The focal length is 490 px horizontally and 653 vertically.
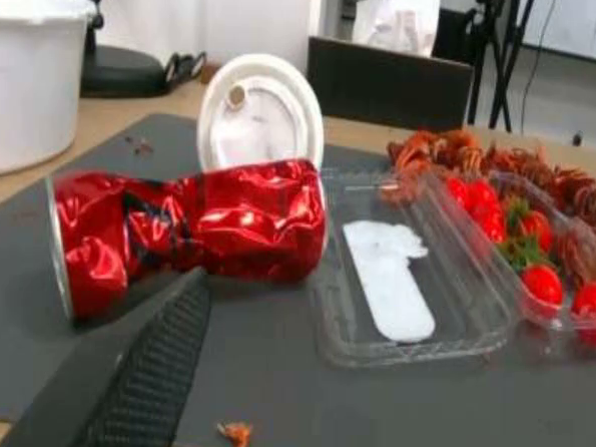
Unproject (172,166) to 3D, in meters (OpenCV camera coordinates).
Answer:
(-0.104, -0.036, 0.433)

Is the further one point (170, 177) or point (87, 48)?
point (87, 48)

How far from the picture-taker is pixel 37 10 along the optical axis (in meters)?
0.483

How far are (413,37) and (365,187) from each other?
0.335 meters

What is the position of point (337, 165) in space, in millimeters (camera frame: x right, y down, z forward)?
(41, -44, 491)

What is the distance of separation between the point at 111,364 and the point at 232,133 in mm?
260

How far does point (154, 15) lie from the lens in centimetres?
77.7

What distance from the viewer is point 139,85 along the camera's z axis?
0.614 meters

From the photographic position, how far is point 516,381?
0.232 meters

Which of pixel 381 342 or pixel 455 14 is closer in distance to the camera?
pixel 381 342

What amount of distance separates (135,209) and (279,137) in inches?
4.93

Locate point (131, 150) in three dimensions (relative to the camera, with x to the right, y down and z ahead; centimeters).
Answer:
(-14.5, -4.8, 45.6)

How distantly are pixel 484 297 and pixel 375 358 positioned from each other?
0.293ft

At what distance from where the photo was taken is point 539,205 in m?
0.378

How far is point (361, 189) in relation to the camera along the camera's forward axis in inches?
16.11

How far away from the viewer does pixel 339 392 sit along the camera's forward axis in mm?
217

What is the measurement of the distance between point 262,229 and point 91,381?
0.180m

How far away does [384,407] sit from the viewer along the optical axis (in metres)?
0.210

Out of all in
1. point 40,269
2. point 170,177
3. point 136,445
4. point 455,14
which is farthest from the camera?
point 455,14

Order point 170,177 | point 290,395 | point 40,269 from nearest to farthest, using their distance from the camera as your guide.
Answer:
point 290,395
point 40,269
point 170,177

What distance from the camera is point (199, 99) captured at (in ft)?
2.120

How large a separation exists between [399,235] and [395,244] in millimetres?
14

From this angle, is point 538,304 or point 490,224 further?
point 490,224
